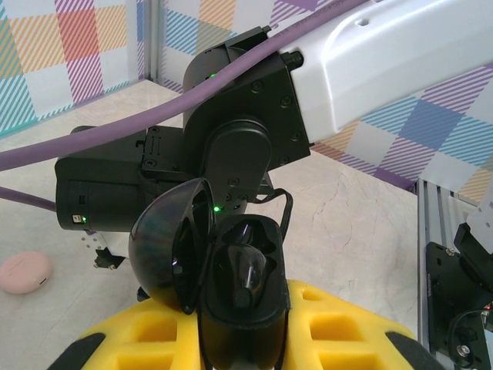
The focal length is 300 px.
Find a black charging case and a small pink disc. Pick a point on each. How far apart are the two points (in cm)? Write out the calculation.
Black charging case: at (246, 307), depth ≈ 6.3 cm
Small pink disc: at (25, 271), depth ≈ 33.2 cm
Offset in the image plane ≈ 25.1 cm
Depth offset = 33.2 − 6.3 = 26.9 cm
Distance = √(offset in the image plane² + depth offset²) = √(25.1² + 26.9²) = 36.8 cm
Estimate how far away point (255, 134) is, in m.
0.14
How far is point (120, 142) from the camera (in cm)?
18.9
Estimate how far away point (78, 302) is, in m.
0.34
